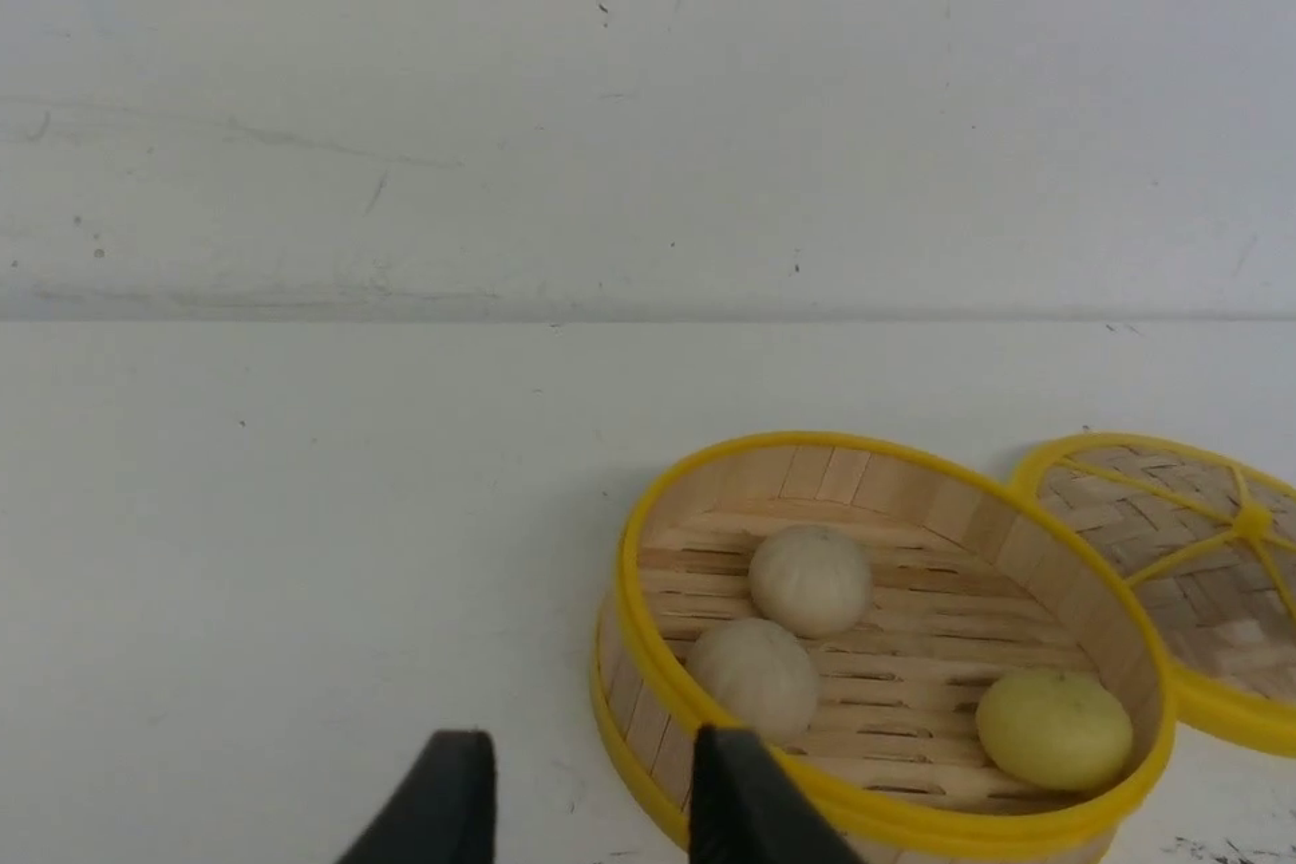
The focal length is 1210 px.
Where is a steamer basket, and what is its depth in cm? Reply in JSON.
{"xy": [1004, 598], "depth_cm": 55.9}
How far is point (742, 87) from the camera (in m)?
0.698
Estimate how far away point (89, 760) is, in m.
0.448
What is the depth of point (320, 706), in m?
0.484
